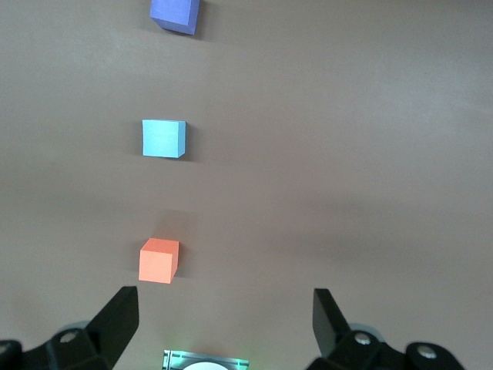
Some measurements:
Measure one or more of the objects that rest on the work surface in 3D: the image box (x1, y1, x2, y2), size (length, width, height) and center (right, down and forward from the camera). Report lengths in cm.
- orange cube: [139, 238, 179, 284], [6.8, 6.5, 5.9], [-16.7, 14.4, 58.4] cm

